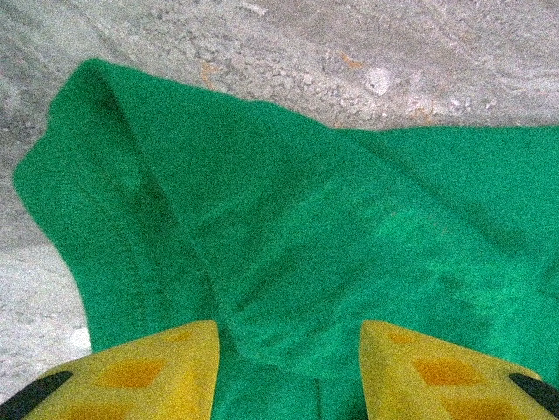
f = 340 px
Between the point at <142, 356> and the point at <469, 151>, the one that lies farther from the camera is the point at <469, 151>.
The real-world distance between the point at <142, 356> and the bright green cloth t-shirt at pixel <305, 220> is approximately 6 centimetres.
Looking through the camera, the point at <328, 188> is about 10 centimetres away.
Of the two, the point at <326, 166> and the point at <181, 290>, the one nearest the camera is the point at <326, 166>.
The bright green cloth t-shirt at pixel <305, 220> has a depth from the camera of 10 centimetres.
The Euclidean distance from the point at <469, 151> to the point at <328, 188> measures 8 centimetres.
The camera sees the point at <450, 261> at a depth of 12 centimetres.
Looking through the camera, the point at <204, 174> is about 9 centimetres away.
